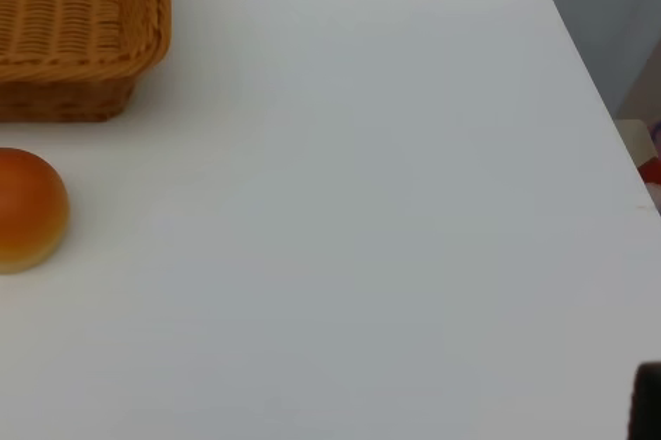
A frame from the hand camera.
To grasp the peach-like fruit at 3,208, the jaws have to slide left.
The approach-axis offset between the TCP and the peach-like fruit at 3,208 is 29.0 centimetres.
